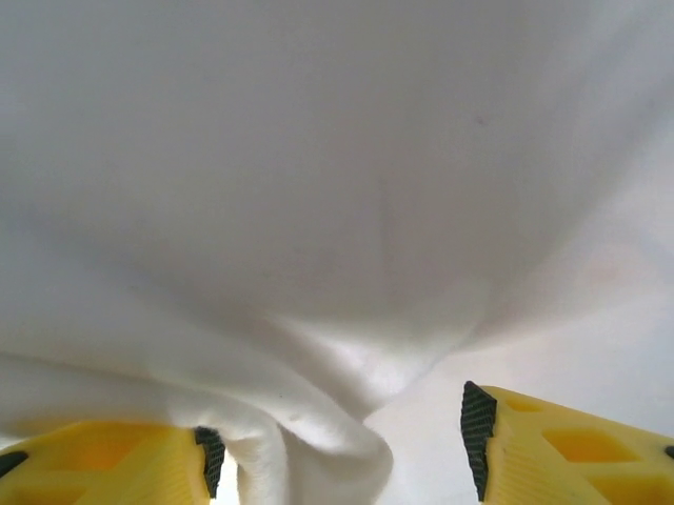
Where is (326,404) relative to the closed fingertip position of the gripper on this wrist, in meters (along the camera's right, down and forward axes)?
(-0.004, 0.003, 0.008)

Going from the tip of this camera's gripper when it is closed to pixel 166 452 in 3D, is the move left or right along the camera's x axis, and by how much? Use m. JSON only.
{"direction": "left", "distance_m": 0.029}

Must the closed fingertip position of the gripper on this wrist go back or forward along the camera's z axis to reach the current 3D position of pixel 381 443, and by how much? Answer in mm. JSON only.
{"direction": "forward", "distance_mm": 25}

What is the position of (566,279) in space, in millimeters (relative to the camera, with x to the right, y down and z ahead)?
(51, 6, 93)

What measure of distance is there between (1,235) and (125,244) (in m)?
0.017

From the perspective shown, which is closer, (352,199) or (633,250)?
(352,199)

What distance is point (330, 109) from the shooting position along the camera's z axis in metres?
0.060

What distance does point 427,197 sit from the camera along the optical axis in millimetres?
72

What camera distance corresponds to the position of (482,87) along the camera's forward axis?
6.3 centimetres

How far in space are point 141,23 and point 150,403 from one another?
0.063m

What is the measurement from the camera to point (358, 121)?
6.2cm

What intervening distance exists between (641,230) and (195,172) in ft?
0.299

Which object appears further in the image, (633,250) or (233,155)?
(633,250)

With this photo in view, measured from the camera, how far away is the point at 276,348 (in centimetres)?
8.8

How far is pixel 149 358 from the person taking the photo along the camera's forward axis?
0.079 metres

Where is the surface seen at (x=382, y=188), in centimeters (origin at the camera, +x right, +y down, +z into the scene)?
(0.8, -1.1, 7.0)

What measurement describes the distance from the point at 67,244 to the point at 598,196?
3.75 inches

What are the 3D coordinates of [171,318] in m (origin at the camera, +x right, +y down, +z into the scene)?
(-0.031, 0.012, 0.077)

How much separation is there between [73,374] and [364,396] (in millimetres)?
64

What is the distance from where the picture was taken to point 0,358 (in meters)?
0.071

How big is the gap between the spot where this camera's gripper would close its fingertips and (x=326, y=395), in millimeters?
8

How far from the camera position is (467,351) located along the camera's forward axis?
0.101 m

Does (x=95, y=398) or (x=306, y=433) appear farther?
(x=306, y=433)

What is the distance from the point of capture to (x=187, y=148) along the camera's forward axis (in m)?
0.059
